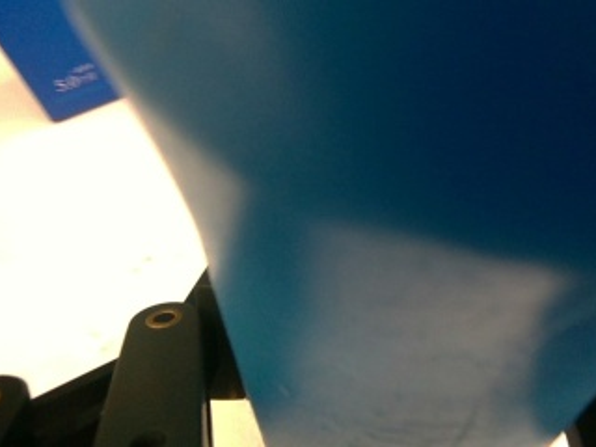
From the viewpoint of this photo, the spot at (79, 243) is 296 mm away.
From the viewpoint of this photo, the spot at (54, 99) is 359 mm away.
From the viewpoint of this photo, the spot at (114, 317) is 260 mm away.
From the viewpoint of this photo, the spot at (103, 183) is 327 mm away.
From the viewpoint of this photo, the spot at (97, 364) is 243 mm away.
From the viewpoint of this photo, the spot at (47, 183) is 333 mm away.
